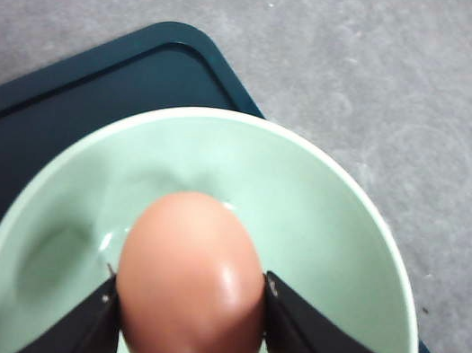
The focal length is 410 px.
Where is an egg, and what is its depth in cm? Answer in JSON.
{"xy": [191, 278], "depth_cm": 9.9}
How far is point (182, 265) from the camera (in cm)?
10.1
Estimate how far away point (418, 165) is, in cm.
23.5
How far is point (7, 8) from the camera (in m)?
0.21
